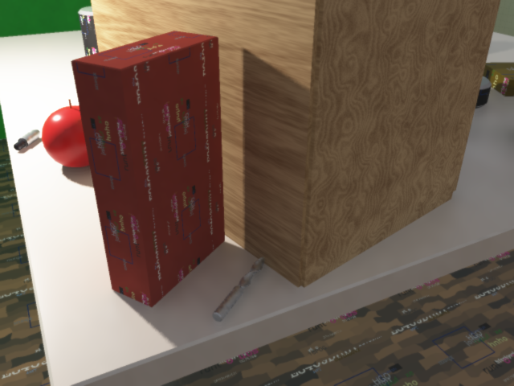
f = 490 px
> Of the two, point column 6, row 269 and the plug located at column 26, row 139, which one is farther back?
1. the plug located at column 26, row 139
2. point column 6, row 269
2.
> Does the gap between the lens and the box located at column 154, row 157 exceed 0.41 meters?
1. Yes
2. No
2.
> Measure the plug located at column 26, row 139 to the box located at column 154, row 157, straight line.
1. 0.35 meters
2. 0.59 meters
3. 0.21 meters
1.
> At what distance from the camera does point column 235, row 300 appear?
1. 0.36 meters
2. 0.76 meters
1.
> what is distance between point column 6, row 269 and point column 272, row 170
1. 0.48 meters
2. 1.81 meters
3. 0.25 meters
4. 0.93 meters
2.
